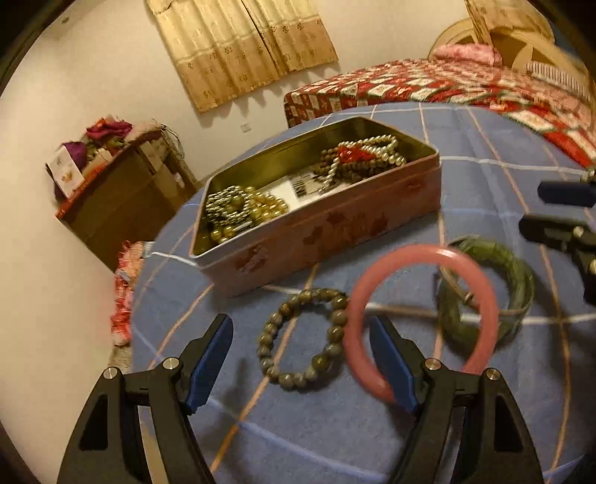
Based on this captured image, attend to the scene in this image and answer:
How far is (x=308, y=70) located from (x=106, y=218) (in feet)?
7.306

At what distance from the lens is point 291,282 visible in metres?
0.165

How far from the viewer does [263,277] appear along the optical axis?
0.168m

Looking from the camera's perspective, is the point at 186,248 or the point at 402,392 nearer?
the point at 402,392

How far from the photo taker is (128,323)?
0.777 m

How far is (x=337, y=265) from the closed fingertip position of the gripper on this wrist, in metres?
0.050

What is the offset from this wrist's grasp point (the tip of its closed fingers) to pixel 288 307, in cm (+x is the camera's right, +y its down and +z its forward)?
(-0.7, -0.2, 1.4)

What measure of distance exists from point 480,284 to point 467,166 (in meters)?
0.176

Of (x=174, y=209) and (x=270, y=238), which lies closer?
(x=270, y=238)

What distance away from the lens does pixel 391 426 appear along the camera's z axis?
7.9 centimetres

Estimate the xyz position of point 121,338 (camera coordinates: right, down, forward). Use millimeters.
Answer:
(-776, 353, 719)

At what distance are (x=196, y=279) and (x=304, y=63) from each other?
94.61 inches

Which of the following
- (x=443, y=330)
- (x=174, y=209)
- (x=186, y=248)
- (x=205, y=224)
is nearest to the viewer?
(x=443, y=330)

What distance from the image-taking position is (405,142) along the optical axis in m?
0.173

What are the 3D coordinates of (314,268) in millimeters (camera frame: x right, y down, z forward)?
(10, 8, 167)

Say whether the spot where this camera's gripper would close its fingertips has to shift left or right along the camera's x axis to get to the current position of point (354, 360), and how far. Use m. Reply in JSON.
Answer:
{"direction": "right", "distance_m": 0.027}

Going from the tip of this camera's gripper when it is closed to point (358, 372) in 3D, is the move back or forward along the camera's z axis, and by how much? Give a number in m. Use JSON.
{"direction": "back", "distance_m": 0.029}

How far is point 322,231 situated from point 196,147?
224.5 centimetres

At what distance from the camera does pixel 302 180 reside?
0.844ft

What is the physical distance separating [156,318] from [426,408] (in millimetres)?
213

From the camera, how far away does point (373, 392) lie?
95 millimetres

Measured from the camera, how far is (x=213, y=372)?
8.1 centimetres

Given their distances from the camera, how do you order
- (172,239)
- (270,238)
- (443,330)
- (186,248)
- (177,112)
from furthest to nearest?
1. (177,112)
2. (172,239)
3. (186,248)
4. (270,238)
5. (443,330)

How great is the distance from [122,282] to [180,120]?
5.220 ft

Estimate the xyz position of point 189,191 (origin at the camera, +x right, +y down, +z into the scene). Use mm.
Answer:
(-966, -563, 1771)

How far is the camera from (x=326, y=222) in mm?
148
